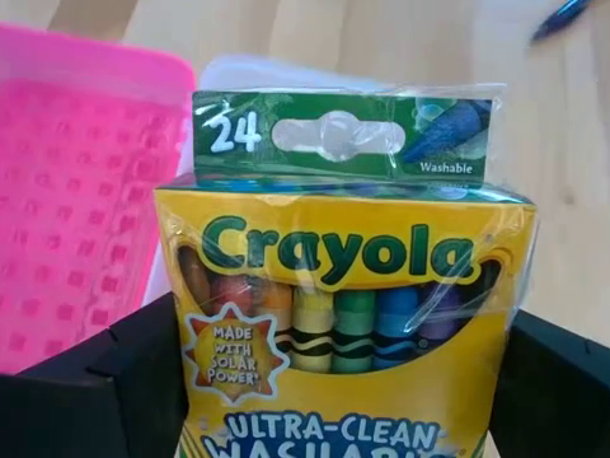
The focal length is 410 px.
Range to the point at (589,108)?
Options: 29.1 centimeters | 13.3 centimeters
29.1 centimeters
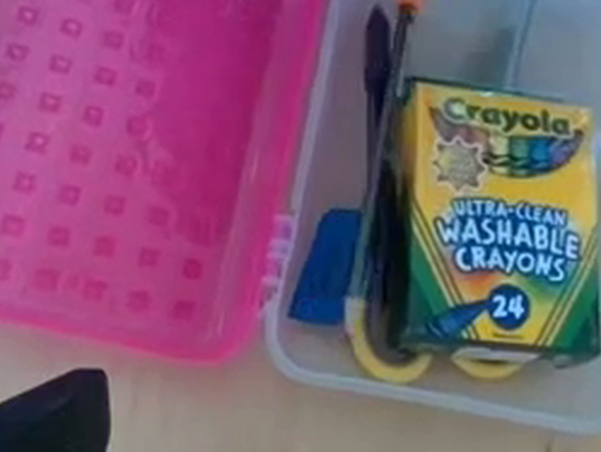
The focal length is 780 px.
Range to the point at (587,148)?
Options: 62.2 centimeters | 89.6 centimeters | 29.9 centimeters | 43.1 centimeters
29.9 centimeters
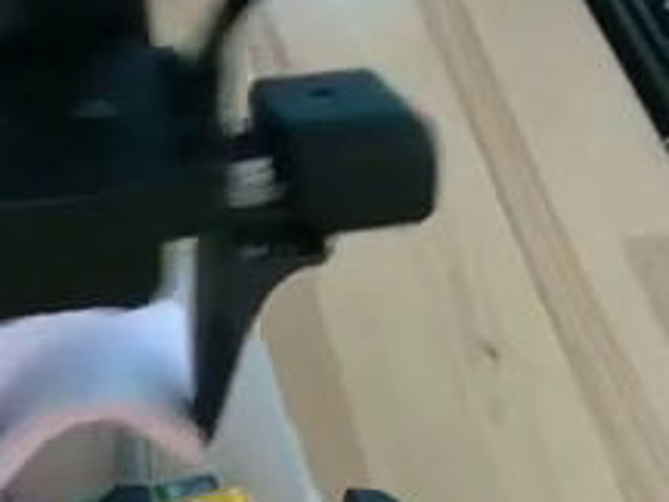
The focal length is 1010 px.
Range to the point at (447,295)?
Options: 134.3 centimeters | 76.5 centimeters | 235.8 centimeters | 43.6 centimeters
43.6 centimeters
